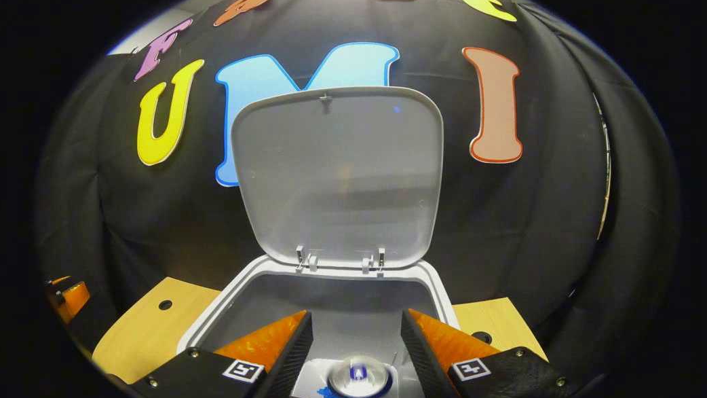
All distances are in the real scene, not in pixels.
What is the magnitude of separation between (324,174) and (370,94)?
3.37 inches

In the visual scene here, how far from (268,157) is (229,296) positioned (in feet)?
0.503

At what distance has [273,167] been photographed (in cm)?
18.6

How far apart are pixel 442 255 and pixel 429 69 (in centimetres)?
42.2

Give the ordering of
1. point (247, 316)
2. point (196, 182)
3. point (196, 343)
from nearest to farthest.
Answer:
1. point (196, 343)
2. point (247, 316)
3. point (196, 182)

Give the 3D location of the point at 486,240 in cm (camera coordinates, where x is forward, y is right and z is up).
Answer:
(40.4, 29.3, -9.5)

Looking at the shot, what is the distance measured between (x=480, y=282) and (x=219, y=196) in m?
0.640

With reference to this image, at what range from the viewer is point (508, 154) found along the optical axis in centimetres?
34.4

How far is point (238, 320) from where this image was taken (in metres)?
0.158

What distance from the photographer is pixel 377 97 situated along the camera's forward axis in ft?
0.494

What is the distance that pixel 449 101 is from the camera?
0.320 m

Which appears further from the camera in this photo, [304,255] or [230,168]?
[230,168]

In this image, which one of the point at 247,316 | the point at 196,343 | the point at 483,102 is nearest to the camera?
the point at 196,343

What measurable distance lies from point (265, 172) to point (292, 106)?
0.239 feet

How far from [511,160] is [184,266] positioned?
89.8 cm

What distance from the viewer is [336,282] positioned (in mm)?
225

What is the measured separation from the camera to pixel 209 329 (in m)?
0.114

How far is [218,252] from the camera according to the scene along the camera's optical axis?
17.03 inches

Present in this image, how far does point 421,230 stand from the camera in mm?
194

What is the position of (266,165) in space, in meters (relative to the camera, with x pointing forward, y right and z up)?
(0.186, -0.080, 0.037)

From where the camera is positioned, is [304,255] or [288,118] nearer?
[288,118]

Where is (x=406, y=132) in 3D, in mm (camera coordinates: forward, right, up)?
(160, 41, 60)

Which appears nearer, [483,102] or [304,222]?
[304,222]
